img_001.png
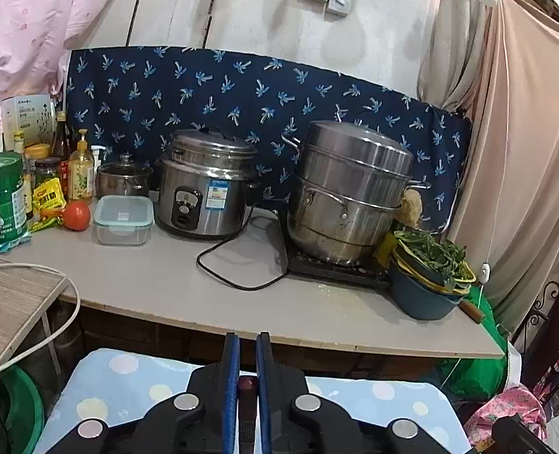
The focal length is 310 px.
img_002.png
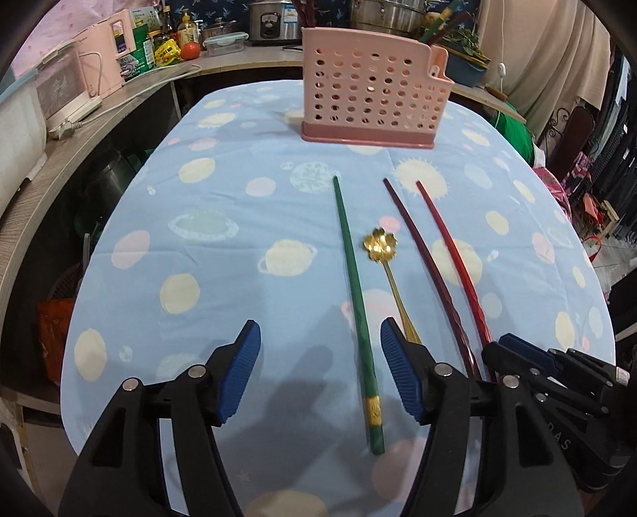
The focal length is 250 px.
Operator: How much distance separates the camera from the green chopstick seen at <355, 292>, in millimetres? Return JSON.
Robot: {"result_mm": 172}
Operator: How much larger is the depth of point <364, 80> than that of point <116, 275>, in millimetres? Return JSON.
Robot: {"result_mm": 47}
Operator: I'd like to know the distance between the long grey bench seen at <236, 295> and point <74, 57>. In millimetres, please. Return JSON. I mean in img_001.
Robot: {"result_mm": 985}
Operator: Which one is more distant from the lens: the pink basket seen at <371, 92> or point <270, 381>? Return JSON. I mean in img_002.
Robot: {"result": "pink basket seen at <371, 92>"}
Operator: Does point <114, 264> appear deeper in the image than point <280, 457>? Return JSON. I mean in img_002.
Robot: {"result": true}
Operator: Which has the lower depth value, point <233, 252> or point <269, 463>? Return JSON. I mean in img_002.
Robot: {"result": "point <269, 463>"}
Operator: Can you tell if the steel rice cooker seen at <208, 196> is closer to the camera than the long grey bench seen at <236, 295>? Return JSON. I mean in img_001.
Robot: {"result": false}
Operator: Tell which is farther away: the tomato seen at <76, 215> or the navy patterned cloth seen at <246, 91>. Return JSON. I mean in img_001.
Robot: {"result": "navy patterned cloth"}
